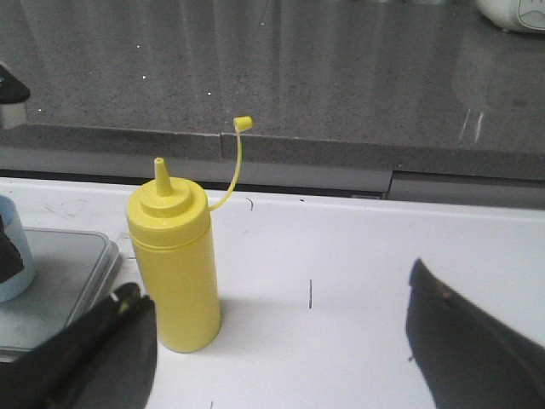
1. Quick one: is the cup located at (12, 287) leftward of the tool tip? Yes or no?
yes
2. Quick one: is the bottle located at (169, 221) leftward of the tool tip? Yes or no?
yes
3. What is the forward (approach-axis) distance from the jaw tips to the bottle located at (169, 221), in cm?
roughly 17.6 cm
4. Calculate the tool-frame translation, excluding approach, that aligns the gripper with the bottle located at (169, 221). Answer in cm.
7.7 cm left and 5.2 cm down
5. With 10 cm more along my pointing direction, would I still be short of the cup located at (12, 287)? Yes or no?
yes
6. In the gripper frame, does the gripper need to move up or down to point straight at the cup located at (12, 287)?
down
